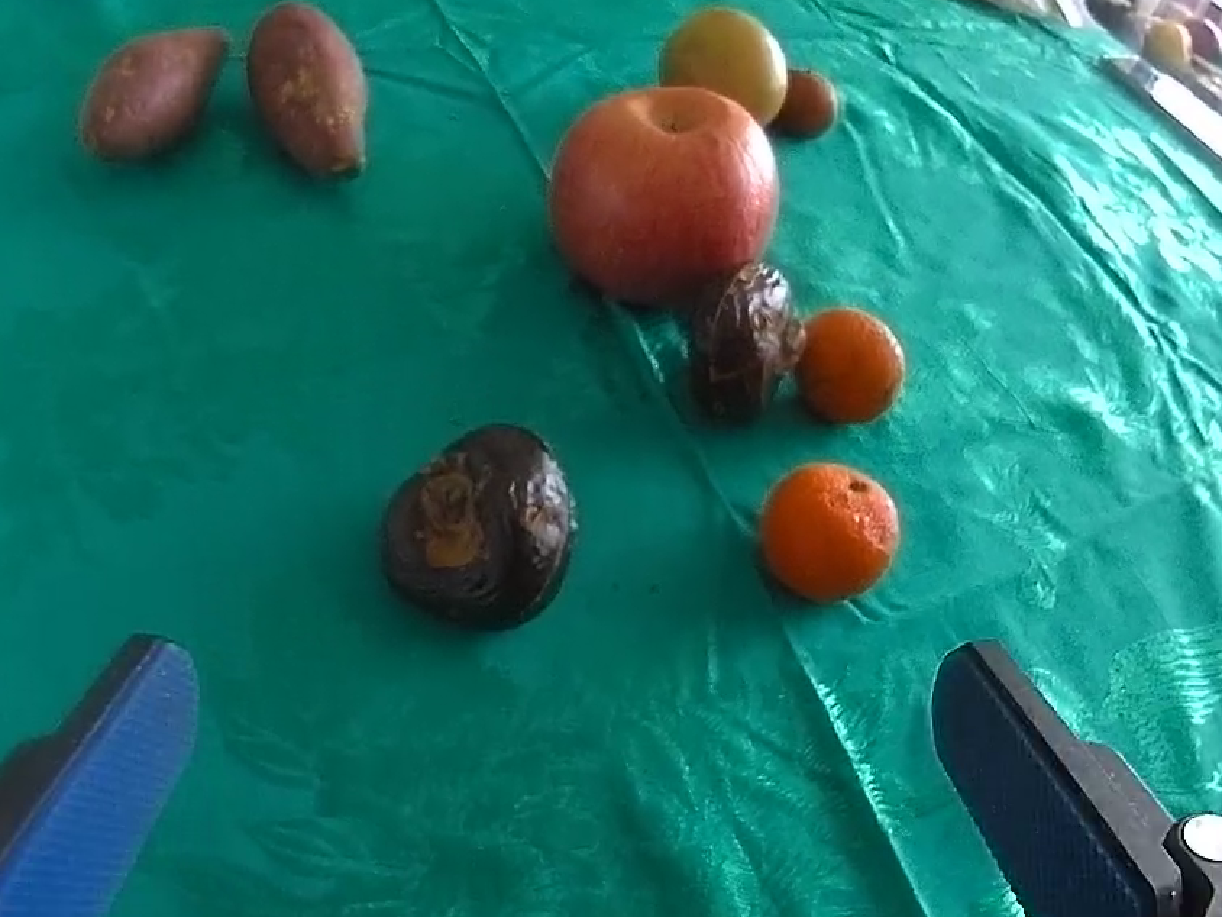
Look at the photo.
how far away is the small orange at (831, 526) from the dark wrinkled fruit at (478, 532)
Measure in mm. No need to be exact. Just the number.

78

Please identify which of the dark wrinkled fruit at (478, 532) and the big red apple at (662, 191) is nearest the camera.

dark wrinkled fruit

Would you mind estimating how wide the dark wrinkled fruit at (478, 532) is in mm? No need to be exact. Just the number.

41

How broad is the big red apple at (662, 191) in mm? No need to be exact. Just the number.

64

